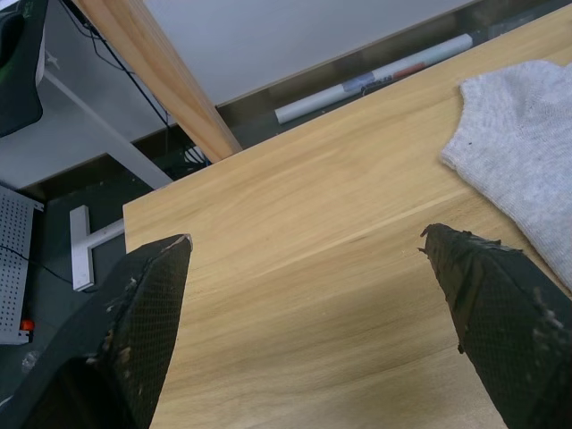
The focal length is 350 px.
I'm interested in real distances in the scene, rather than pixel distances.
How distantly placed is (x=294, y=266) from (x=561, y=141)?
0.564 ft

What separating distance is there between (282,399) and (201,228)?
0.420 ft

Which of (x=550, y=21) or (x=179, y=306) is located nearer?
(x=179, y=306)

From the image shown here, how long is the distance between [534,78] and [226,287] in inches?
9.30

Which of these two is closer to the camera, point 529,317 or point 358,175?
point 529,317

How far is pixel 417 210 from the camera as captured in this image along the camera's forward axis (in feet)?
0.683

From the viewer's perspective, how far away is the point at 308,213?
232mm

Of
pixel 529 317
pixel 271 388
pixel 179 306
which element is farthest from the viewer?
pixel 271 388

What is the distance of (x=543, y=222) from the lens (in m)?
0.179

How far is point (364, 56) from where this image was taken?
1033 mm

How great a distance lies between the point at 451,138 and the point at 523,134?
4.1cm

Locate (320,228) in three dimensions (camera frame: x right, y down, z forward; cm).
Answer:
(2.3, 1.0, 22.4)

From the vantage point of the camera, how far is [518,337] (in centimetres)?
6.5

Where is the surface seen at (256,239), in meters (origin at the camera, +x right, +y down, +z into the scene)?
(-0.019, 0.019, 0.236)

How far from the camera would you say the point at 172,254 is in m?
0.087

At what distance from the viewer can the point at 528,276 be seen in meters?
0.068

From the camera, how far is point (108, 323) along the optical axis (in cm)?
6.0

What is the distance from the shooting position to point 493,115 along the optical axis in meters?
0.219

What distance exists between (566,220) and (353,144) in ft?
0.424

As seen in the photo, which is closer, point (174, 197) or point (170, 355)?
point (170, 355)

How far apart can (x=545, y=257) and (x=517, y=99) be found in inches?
4.27

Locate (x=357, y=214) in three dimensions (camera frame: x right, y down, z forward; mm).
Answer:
(46, 2, 220)

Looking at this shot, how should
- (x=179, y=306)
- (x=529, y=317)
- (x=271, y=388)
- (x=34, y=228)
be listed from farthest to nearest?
(x=34, y=228), (x=271, y=388), (x=179, y=306), (x=529, y=317)
